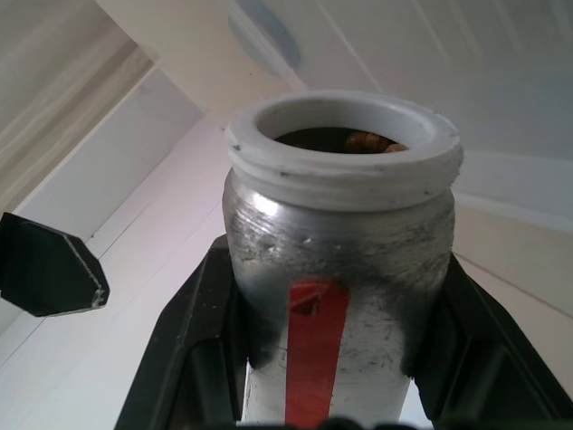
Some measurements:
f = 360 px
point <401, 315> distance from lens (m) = 0.063
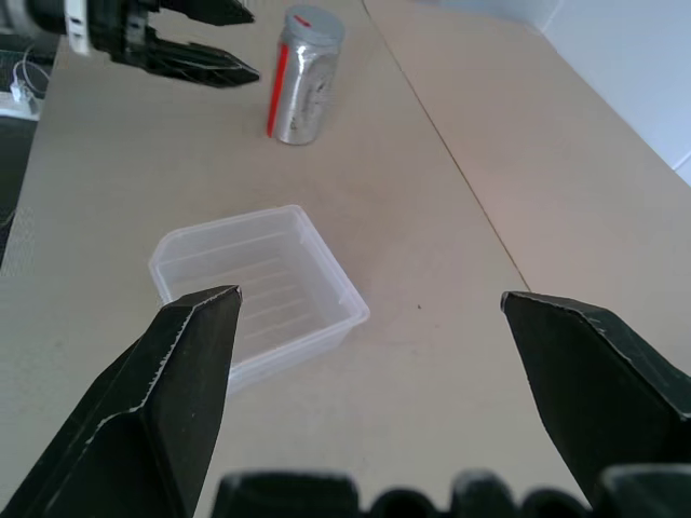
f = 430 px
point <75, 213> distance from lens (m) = 0.299
